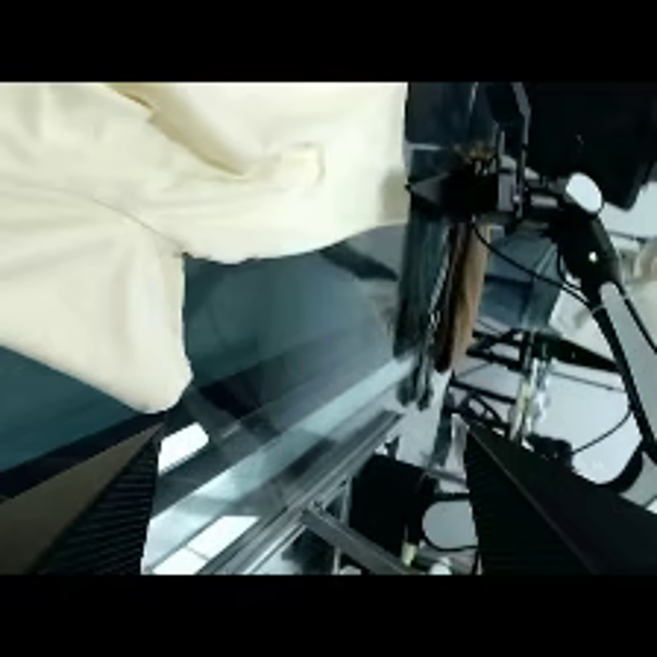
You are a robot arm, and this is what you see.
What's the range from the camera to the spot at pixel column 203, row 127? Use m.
0.422 meters

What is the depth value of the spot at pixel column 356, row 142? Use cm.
64.4 centimeters

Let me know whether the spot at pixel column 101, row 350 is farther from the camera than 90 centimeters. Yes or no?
no

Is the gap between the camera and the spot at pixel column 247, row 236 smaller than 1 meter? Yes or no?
yes

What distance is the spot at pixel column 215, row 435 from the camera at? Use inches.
21.3 inches

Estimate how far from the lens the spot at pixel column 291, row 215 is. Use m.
0.555 meters

